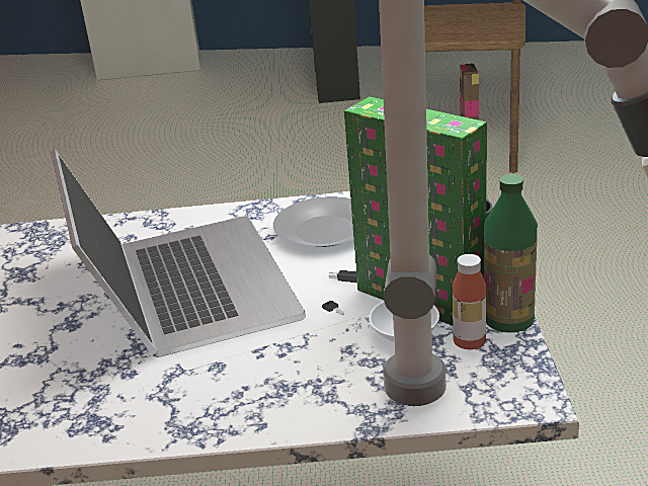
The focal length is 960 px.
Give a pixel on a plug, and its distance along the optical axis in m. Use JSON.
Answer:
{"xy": [343, 275], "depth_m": 1.469}

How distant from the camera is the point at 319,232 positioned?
160.7cm

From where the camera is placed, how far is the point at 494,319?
52.26 inches

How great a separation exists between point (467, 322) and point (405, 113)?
1.208 ft

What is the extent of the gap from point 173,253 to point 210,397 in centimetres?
37.5

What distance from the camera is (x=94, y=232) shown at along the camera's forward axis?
1405 millimetres

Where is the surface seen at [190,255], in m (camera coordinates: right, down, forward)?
(-0.217, 0.021, 1.557)

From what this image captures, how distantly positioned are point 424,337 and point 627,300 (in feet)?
4.969

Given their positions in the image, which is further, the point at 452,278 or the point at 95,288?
the point at 95,288

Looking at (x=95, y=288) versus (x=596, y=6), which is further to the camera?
(x=95, y=288)

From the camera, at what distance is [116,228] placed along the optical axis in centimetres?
168.9

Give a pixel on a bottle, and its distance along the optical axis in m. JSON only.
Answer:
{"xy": [510, 259], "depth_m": 1.268}

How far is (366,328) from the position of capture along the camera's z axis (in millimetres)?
1363

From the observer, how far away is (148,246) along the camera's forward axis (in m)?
1.597

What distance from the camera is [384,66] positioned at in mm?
1011

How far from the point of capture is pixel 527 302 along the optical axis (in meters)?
1.308

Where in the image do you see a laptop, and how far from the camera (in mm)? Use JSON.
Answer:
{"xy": [180, 276], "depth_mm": 1502}

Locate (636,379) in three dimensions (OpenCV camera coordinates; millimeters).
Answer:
(731, 319, 2251)

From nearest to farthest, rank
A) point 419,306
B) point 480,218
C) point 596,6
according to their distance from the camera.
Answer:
1. point 596,6
2. point 419,306
3. point 480,218

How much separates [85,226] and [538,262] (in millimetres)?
1666
